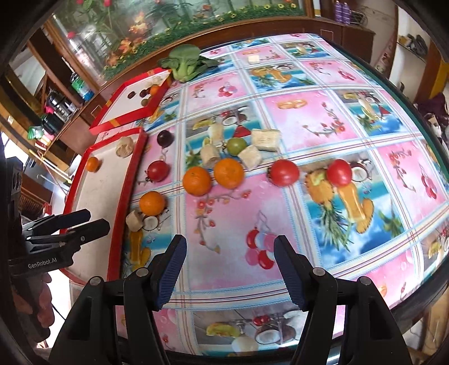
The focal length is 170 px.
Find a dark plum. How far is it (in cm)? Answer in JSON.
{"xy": [165, 138], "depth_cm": 26.5}
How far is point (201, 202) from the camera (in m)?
0.22
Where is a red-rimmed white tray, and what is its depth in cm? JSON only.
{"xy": [132, 180], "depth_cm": 25.2}
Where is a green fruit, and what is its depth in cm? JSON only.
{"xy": [236, 146], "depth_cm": 21.6}
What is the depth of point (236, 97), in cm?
29.2
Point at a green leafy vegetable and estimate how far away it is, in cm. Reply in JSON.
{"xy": [184, 63], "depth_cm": 33.2}
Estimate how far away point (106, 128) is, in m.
0.38
